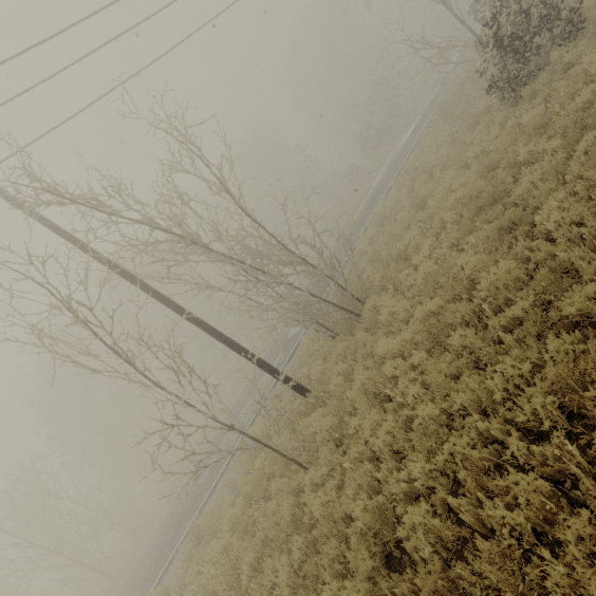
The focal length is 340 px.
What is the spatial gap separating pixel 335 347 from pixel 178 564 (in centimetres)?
1022

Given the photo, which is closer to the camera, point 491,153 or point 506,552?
point 506,552

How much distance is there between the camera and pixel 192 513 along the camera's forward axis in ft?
45.8

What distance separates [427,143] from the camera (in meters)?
17.7

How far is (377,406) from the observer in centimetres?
687

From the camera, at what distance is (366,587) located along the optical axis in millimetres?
4146

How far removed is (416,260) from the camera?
9515 mm

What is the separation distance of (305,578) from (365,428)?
270 cm

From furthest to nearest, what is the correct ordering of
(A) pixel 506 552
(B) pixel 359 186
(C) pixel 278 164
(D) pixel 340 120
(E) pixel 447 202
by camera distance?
(D) pixel 340 120 > (C) pixel 278 164 > (B) pixel 359 186 > (E) pixel 447 202 > (A) pixel 506 552

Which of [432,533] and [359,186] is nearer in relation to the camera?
[432,533]

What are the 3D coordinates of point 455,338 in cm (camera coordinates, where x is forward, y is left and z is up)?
(609, -282, -75)

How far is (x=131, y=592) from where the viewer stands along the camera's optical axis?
14.3 metres

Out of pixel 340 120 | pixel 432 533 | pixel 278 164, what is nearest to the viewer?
pixel 432 533

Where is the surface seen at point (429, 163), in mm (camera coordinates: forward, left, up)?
(15022, -5661, 5752)

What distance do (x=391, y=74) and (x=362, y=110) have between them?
573 inches

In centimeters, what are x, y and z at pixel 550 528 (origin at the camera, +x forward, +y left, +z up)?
(331, -250, -230)

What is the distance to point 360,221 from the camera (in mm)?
21841

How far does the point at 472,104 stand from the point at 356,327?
39.2 ft

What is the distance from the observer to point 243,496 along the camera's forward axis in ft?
31.0

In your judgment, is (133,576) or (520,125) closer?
(520,125)

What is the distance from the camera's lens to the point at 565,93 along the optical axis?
8468 millimetres
